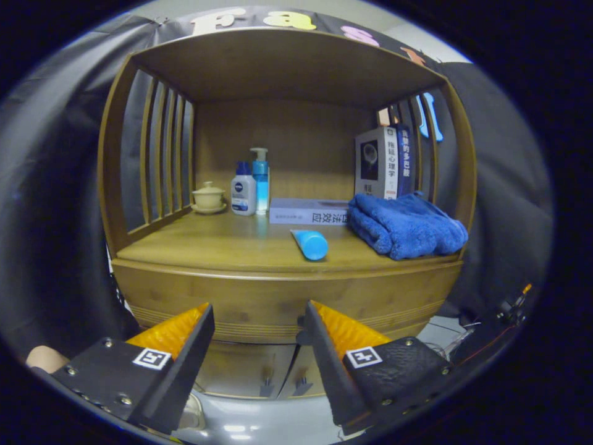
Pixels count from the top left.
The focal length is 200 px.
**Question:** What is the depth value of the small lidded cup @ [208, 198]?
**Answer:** 43.4 cm.

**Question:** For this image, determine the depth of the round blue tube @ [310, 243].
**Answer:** 23.0 cm.

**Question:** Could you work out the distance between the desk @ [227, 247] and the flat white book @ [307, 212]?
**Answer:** 19.5 cm.

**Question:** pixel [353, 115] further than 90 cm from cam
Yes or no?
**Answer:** No.

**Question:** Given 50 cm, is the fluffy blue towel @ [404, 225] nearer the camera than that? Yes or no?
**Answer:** Yes.

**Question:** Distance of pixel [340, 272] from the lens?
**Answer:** 22.8 cm.

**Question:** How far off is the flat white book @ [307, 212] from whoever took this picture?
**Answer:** 40.4 cm.

